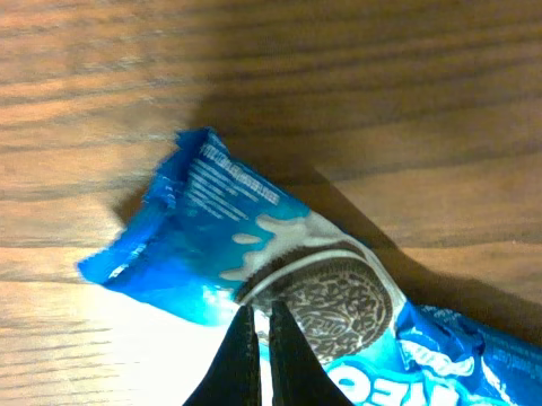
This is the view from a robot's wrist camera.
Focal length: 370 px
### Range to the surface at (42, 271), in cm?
13.1 cm

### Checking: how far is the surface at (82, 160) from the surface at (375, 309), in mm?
107 mm

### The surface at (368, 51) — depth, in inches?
4.6 in

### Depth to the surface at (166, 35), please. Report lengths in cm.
11.2 cm

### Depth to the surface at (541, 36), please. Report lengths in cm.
11.6 cm

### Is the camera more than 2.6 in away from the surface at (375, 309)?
Yes

